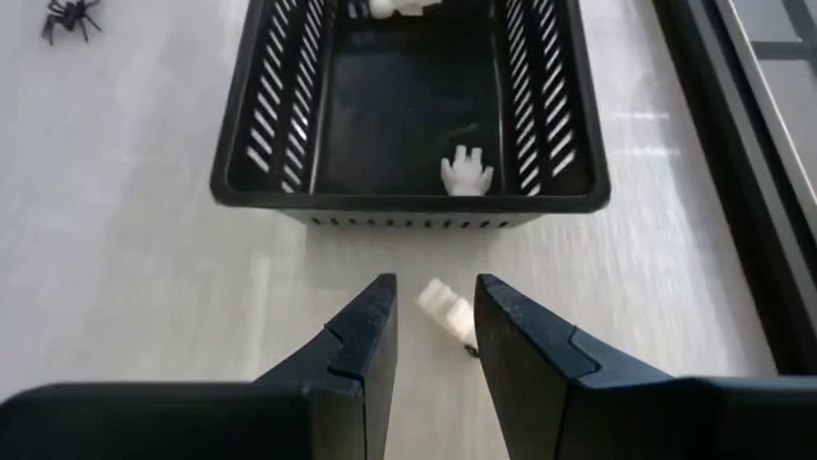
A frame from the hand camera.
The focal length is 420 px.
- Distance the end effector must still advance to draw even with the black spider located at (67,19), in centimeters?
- ~13.9 centimeters
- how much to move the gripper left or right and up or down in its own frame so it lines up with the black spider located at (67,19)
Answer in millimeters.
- 185 millimeters left / 81 millimeters up
